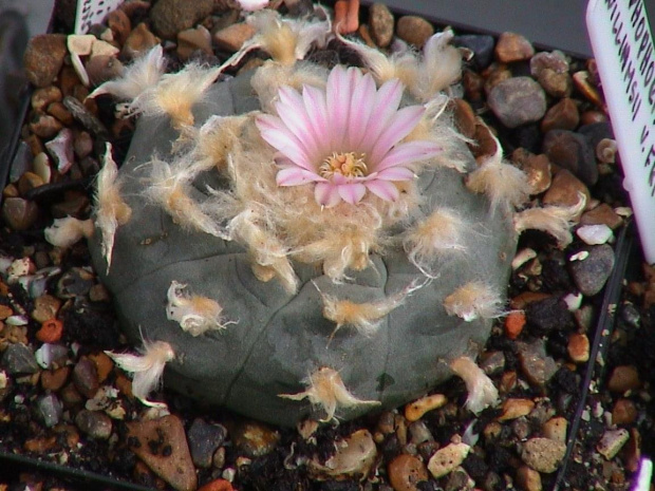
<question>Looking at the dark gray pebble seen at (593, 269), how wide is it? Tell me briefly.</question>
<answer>Close to 8mm.</answer>
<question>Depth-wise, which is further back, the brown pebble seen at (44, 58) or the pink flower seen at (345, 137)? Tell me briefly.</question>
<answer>It's the brown pebble.</answer>
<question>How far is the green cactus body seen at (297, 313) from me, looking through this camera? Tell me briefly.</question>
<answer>The depth is 202mm.</answer>
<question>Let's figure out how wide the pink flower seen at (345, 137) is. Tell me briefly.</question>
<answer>Approximately 30mm.</answer>
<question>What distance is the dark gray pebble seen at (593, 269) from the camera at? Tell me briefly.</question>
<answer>It's 245mm away.</answer>
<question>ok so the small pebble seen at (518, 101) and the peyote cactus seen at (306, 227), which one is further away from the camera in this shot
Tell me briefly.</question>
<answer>The small pebble is further away.</answer>
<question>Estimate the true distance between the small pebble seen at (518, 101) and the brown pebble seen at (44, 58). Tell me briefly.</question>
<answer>I get 100mm.</answer>
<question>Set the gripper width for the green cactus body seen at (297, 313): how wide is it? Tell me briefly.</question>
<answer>70mm, roughly.</answer>
